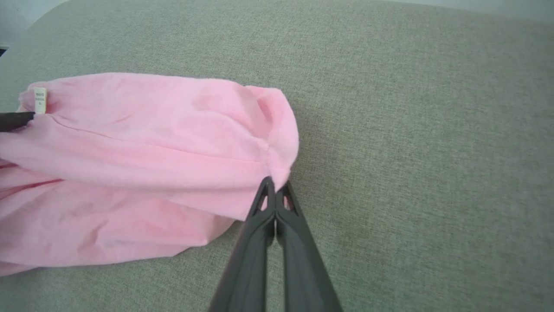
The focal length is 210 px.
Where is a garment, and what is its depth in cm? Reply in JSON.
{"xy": [129, 143], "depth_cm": 15.0}
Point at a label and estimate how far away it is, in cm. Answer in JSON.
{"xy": [39, 100], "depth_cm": 18.6}
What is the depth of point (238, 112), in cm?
13.8
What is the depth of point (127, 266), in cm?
16.2
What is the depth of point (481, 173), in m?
0.152
